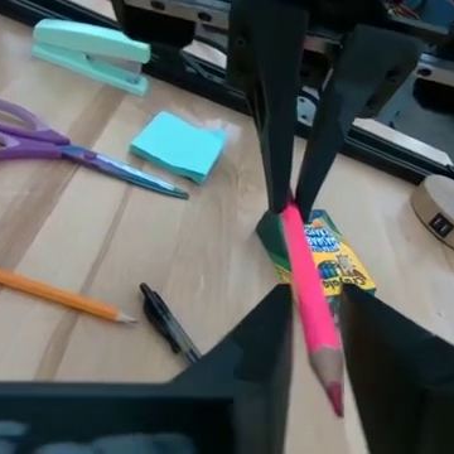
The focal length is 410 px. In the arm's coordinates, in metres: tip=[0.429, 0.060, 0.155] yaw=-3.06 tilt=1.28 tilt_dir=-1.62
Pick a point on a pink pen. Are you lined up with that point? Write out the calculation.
Pink pen: at (322, 339)
Going straight down, the gripper lands at: (315, 298)
Gap right in the image: about -0.001 m
Gap up in the image: about -0.015 m
Image right, in the arm's axes = (cos(yaw), sin(yaw)) = (cos(-3.06), sin(-3.06)) = (-0.997, -0.082)
Image up, in the arm's axes = (-sin(yaw), cos(yaw)) = (0.082, -0.997)
Move = gap right * image right + gap up * image up = -0.001 * (-0.997, -0.082) + (-0.015) * (0.082, -0.997) = (0.000, 0.015) m
Target = tip + move = (0.429, 0.060) + (0.000, 0.015) = (0.429, 0.075) m
Distance to move = sqrt(0.000^2 + 0.015^2) = 0.015 m
Lined up (within 0.02 m)? 0.015 < 0.02, so yes
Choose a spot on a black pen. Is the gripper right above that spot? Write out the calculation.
Black pen: at (160, 317)
Going straight down, the gripper lands at: (315, 298)
Gap right in the image: about -0.028 m
Gap up in the image: about 0.101 m (measured in the arm's xy plane; from this camera angle, the point appears below the landing spot)
Image right, in the arm's axes = (cos(yaw), sin(yaw)) = (cos(-3.06), sin(-3.06)) = (-0.997, -0.082)
Image up, in the arm's axes = (-sin(yaw), cos(yaw)) = (0.082, -0.997)
Move = gap right * image right + gap up * image up = -0.028 * (-0.997, -0.082) + 0.101 * (0.082, -0.997) = (0.036, -0.098) m
Target = tip + move = (0.429, 0.060) + (0.036, -0.098) = (0.465, -0.038) m
Distance to move = sqrt(0.036^2 + (-0.098)^2) = 0.104 m
Lined up (within 0.02 m)? 0.104 >= 0.02, so no
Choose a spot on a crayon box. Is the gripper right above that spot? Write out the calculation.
Crayon box: at (342, 270)
Going straight down, the gripper lands at: (315, 298)
Gap right in the image: about 0.107 m
Gap up in the image: about 0.178 m
Image right, in the arm's axes = (cos(yaw), sin(yaw)) = (cos(-3.06), sin(-3.06)) = (-0.997, -0.082)
Image up, in the arm's axes = (-sin(yaw), cos(yaw)) = (0.082, -0.997)
Move = gap right * image right + gap up * image up = 0.107 * (-0.997, -0.082) + 0.178 * (0.082, -0.997) = (-0.092, -0.186) m
Target = tip + move = (0.429, 0.060) + (-0.092, -0.186) = (0.337, -0.126) m
Distance to move = sqrt((-0.092)^2 + (-0.186)^2) = 0.208 m
Lined up (within 0.02 m)? 0.208 >= 0.02, so no
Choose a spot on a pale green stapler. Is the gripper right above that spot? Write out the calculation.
Pale green stapler: at (87, 48)
Going straight down, the gripper lands at: (315, 298)
Gap right in the image: about -0.180 m
Gap up in the image: about 0.381 m
Image right, in the arm's axes = (cos(yaw), sin(yaw)) = (cos(-3.06), sin(-3.06)) = (-0.997, -0.082)
Image up, in the arm's axes = (-sin(yaw), cos(yaw)) = (0.082, -0.997)
Move = gap right * image right + gap up * image up = -0.180 * (-0.997, -0.082) + 0.381 * (0.082, -0.997) = (0.211, -0.365) m
Target = tip + move = (0.429, 0.060) + (0.211, -0.365) = (0.640, -0.305) m
Distance to move = sqrt(0.211^2 + (-0.365)^2) = 0.422 m
Lined up (within 0.02 m)? 0.422 >= 0.02, so no
